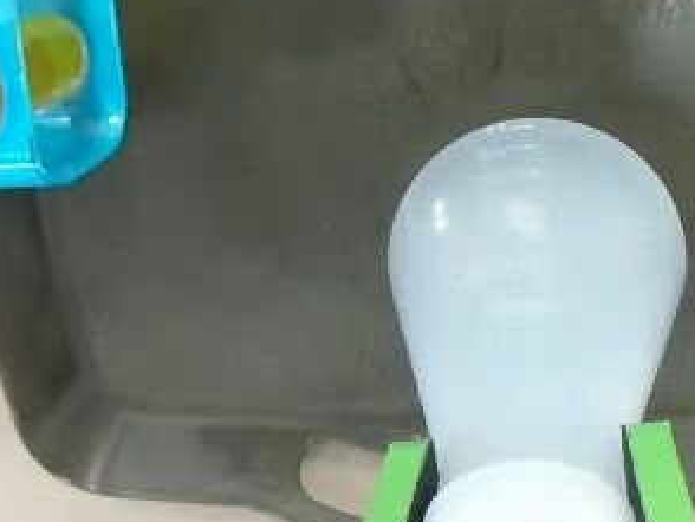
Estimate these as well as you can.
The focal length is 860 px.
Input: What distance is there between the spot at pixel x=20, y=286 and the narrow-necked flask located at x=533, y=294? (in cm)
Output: 18.7 centimetres
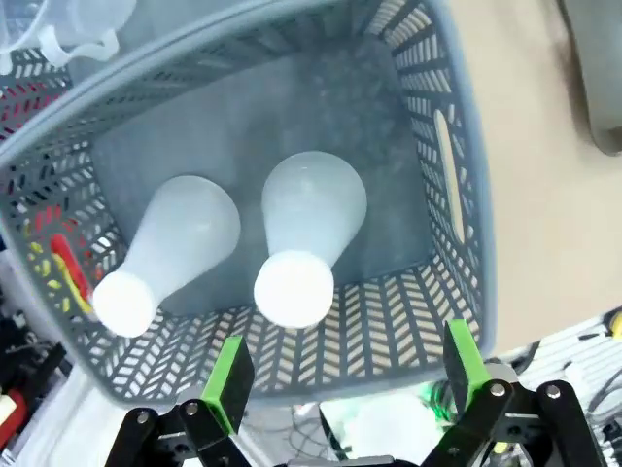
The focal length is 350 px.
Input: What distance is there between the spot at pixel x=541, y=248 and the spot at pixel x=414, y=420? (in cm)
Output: 37.9 centimetres
